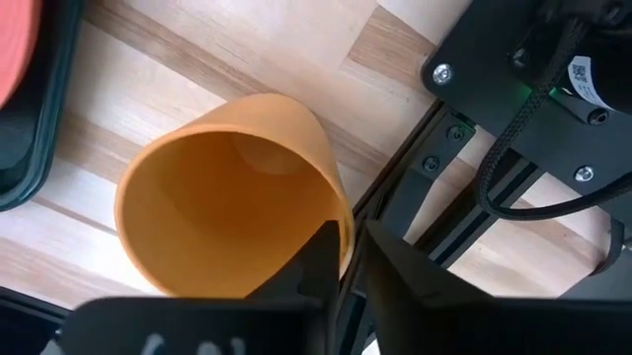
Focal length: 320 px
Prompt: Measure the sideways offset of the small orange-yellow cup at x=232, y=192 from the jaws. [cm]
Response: 5.5 left

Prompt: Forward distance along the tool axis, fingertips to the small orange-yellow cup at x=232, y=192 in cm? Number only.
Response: 5.6

